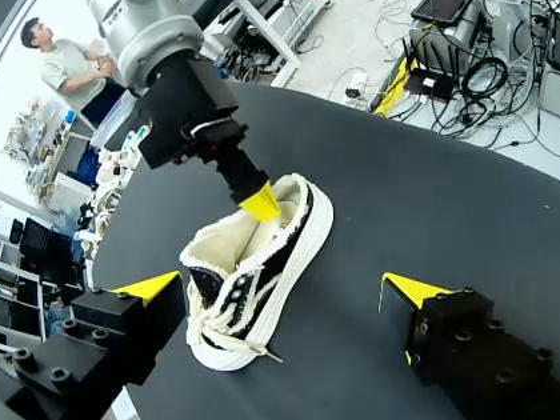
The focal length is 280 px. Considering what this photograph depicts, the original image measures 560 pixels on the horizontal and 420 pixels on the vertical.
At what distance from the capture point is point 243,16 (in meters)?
1.721

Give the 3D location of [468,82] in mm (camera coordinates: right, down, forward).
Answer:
(743, -479, 837)

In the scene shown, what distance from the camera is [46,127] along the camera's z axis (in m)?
2.955

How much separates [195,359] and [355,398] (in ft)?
0.819

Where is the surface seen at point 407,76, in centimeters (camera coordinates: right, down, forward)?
(57.6, -58.6, 107.1)

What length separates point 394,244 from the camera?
26.5 centimetres

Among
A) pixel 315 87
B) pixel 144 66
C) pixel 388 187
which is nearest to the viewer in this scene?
pixel 144 66

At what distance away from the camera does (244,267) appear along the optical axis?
0.246 meters

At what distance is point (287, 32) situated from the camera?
5.016 feet

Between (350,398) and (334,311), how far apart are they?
100 millimetres

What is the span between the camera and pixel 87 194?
3.136 m

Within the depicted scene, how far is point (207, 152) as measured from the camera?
9.98 inches

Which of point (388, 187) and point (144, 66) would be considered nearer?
point (144, 66)

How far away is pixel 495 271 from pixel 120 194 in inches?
54.92

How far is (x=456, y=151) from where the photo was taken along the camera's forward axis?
0.811 feet

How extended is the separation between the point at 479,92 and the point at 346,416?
1085 mm

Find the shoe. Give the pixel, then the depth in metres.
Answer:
[255,266], 0.247 metres

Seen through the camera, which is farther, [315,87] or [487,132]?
[315,87]
